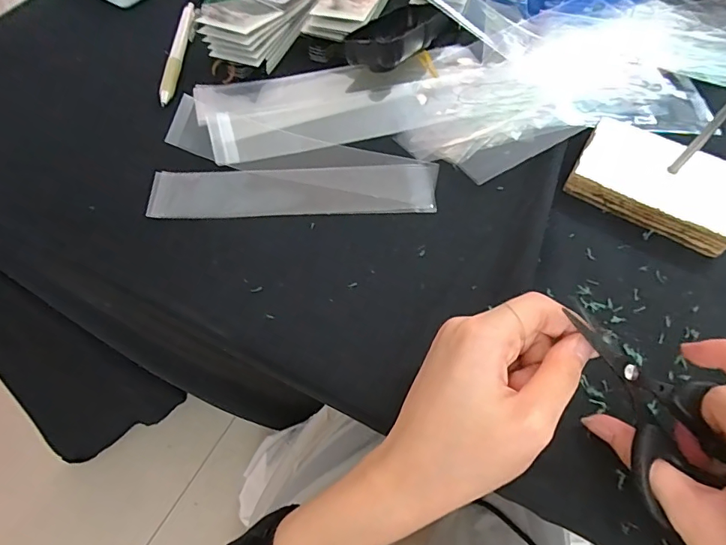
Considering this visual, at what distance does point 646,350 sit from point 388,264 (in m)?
0.154

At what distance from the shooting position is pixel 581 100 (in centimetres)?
35.8

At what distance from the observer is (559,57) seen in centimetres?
38.2

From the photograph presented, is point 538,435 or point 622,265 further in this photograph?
point 622,265

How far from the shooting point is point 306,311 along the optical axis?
10.55 inches

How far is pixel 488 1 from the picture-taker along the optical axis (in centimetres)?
42.1

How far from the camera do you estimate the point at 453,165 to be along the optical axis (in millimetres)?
330

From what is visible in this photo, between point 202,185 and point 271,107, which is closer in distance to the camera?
point 202,185

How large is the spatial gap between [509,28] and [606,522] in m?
0.379

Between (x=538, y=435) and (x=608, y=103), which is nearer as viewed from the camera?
(x=538, y=435)

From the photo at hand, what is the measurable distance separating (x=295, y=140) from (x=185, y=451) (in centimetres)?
80.4

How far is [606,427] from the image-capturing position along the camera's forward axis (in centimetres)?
22.7

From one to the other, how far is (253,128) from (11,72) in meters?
0.311

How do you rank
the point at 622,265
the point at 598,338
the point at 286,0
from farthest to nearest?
the point at 286,0 > the point at 622,265 > the point at 598,338

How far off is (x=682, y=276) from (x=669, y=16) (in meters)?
0.272

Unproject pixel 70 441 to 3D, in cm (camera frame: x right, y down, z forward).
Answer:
(-56.6, 32.7, 86.2)

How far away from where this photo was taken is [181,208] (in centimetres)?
30.2

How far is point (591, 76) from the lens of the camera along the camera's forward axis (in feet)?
1.209

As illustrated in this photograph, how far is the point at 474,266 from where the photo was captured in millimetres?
286

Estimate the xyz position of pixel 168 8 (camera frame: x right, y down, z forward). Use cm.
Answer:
(-20.0, -27.1, 46.2)

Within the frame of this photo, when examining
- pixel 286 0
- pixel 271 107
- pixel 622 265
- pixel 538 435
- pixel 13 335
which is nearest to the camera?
pixel 538 435

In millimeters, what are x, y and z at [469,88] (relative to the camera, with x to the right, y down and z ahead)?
(83, -145, 360)

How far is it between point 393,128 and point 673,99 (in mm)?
217
